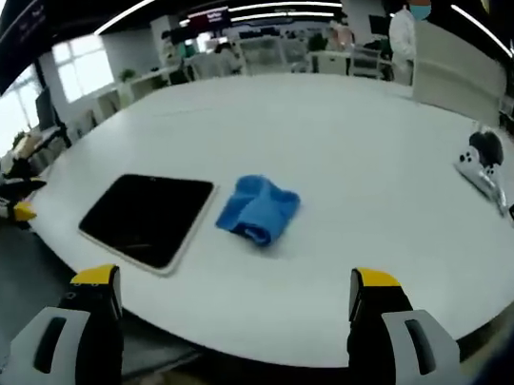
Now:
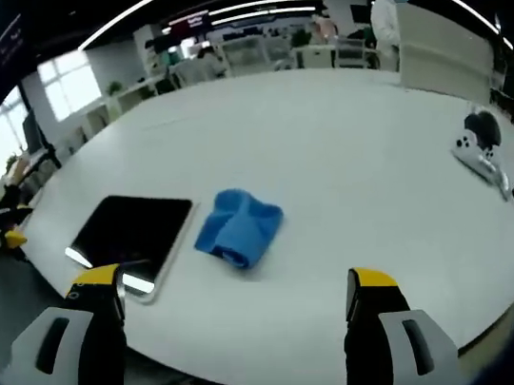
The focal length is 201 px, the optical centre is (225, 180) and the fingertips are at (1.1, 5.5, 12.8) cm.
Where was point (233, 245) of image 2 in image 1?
[257, 222]
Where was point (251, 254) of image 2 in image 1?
[273, 232]
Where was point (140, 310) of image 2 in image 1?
[156, 282]
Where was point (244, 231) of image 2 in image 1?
[265, 212]
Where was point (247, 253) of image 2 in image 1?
[270, 230]
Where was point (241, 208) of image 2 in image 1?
[262, 192]
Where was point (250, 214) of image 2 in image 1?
[271, 198]
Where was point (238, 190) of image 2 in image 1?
[259, 176]
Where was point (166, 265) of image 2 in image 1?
[185, 241]
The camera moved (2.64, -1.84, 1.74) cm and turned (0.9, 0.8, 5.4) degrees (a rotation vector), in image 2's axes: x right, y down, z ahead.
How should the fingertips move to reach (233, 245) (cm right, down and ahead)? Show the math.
In image 1: (257, 222)
Lens distortion: small
With the camera's turn undone = (257, 222) rotated by (-0.9, -0.8, -5.4) degrees = (258, 222)
Parallax in x = 258 - 233 = 25 px
Pixels from centre = 258 - 225 = 33 px
Depth = (focal length * move right - pixels from centre * move ahead) / parallax = (201 * 2.64 - 33 * 1.74) / 25 = (530.64 - 57.42) / 25 = 473.22 / 25 = 18.9 cm
Right of the camera ~ 0.8 cm
Down from the camera ~ 6.5 cm
Offset = (right, down, depth) - fingertips = (0.8, 6.5, 18.9) - (1.1, 5.5, 12.8) = (-0.3, 1.0, 6.1) cm
Between the fingers? no
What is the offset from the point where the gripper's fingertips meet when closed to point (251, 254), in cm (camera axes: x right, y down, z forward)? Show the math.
In image 1: (273, 232)
Lens distortion: small
With the camera's turn undone = (273, 232) rotated by (-0.9, -0.8, -5.4) degrees = (275, 231)
Parallax in x = 275 - 251 = 24 px
Pixels from centre = 275 - 225 = 50 px
Depth = (focal length * move right - pixels from centre * move ahead) / parallax = (201 * 2.64 - 50 * 1.74) / 24 = (530.64 - 87) / 24 = 443.64 / 24 = 18.5 cm
Right of the camera ~ 2.5 cm
Down from the camera ~ 7.2 cm
Offset = (right, down, depth) - fingertips = (2.5, 7.2, 18.5) - (1.1, 5.5, 12.8) = (1.4, 1.7, 5.7) cm
Between the fingers? no
